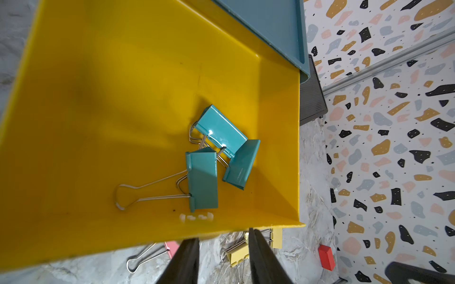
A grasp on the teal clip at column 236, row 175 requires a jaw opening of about 22mm.
